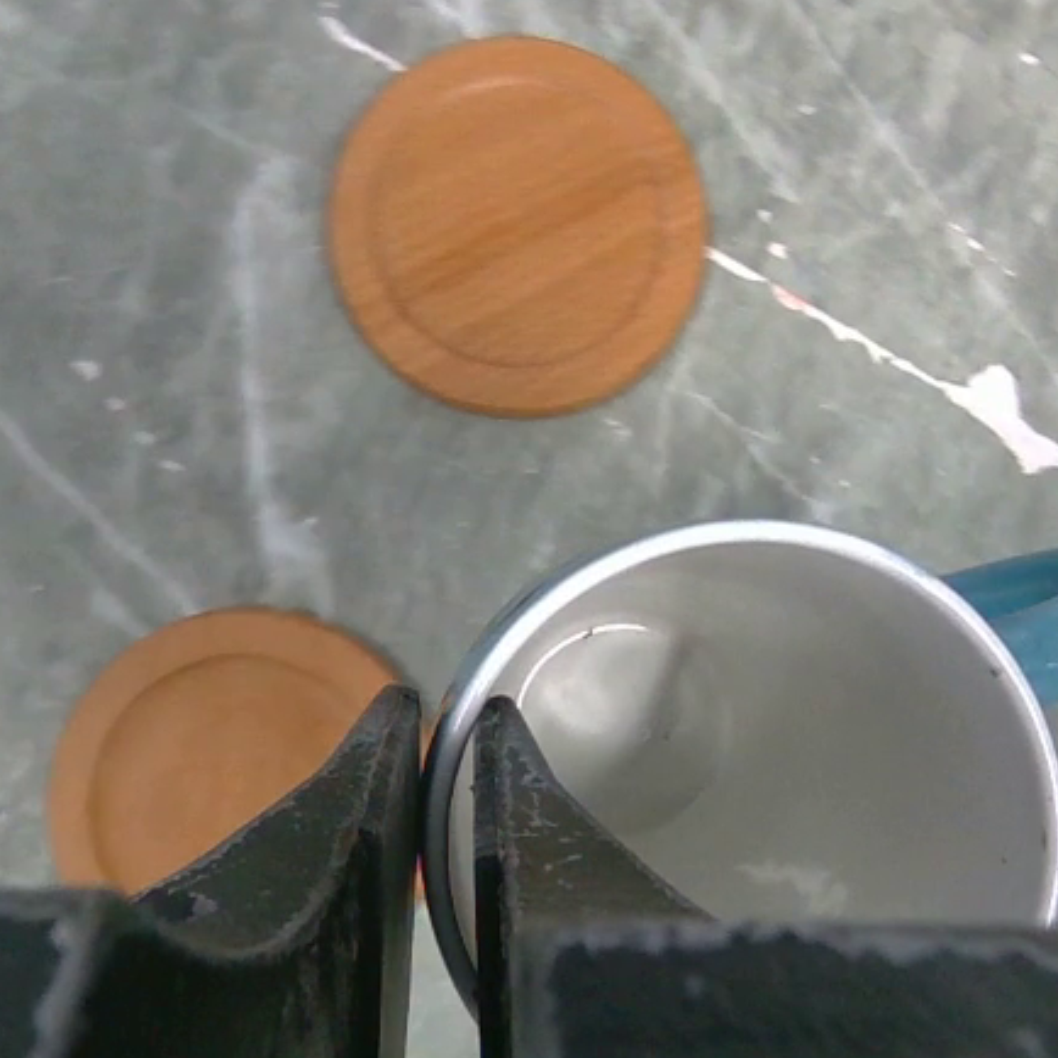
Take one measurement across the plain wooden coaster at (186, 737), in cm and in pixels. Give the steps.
Physical size ≈ 8.1 cm
Opposite edges: (50, 834), (337, 628)
Size in the image = sqrt((337 - 50)^2 + (834 - 628)^2) = 353 px
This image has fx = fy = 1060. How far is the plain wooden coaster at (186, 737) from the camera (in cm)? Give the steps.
Depth = focal length * physical size / size in the image = 1060 * 8.1 / 353 = 24.3 cm
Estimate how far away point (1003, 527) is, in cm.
25.9
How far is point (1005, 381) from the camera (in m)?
0.26
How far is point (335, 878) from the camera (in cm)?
8.1
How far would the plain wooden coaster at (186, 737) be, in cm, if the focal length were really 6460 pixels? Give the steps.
Depth = focal length * physical size / size in the image = 6460 * 8.1 / 353 = 148.2 cm
